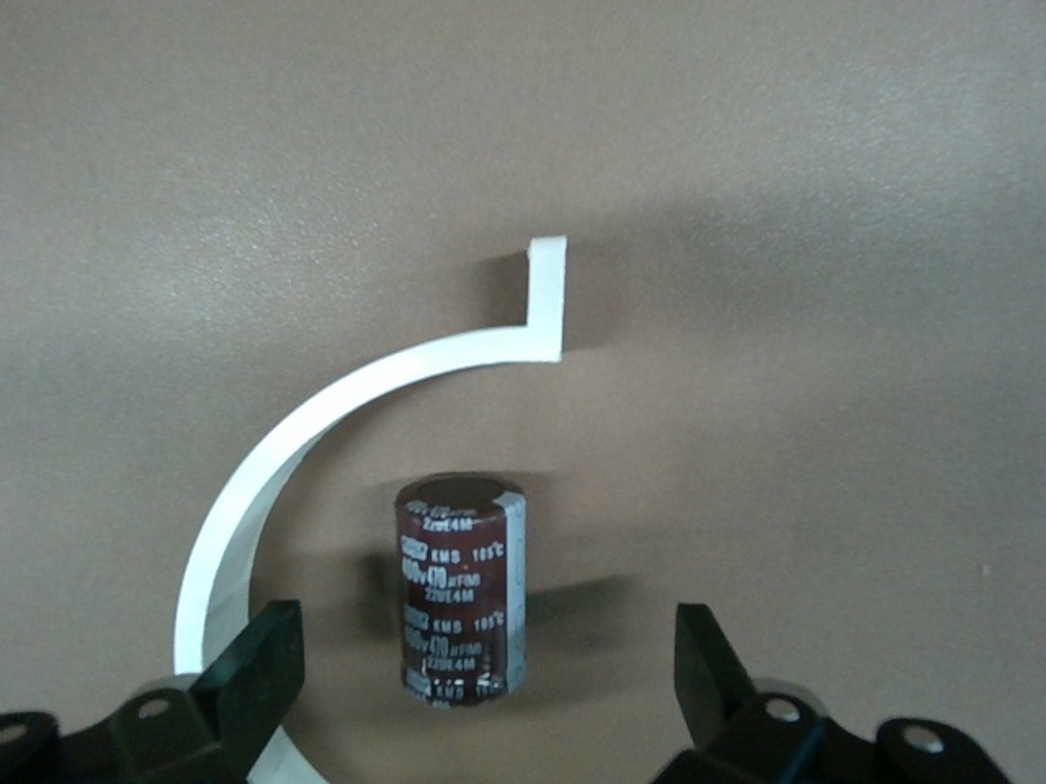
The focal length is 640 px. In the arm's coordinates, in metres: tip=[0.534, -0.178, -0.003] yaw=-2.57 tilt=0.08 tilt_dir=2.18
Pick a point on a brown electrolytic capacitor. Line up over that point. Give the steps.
Brown electrolytic capacitor: at (464, 588)
Where the gripper would land: (488, 638)
Gap right in the image ≈ -0.003 m
Gap up in the image ≈ 0.025 m
Image right, in the arm's axes = (cos(yaw), sin(yaw)) = (cos(-2.57), sin(-2.57)) = (-0.841, -0.541)
Image up, in the arm's axes = (-sin(yaw), cos(yaw)) = (0.541, -0.841)
Move = gap right · image right + gap up · image up = -0.003 · (-0.841, -0.541) + 0.025 · (0.541, -0.841) = (0.016, -0.019) m
Target = tip + move = (0.534, -0.178) + (0.016, -0.019) = (0.550, -0.197) m
Distance to move = √(0.016² + (-0.019)²) = 0.025 m
Already lined up (within 0.02 m)? 0.025 ≥ 0.02, so no
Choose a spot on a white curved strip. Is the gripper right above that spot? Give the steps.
White curved strip: at (288, 464)
Where the gripper would land: (488, 638)
Gap right in the image ≈ -0.042 m
Gap up in the image ≈ 0.052 m
Image right, in the arm's axes = (cos(yaw), sin(yaw)) = (cos(-2.57), sin(-2.57)) = (-0.841, -0.541)
Image up, in the arm's axes = (-sin(yaw), cos(yaw)) = (0.541, -0.841)
Move = gap right · image right + gap up · image up = -0.042 · (-0.841, -0.541) + 0.052 · (0.541, -0.841) = (0.063, -0.021) m
Target = tip + move = (0.534, -0.178) + (0.063, -0.021) = (0.597, -0.199) m
Distance to move = √(0.063² + (-0.021)²) = 0.066 m
Lined up (within 0.02 m)? 0.066 ≥ 0.02, so no
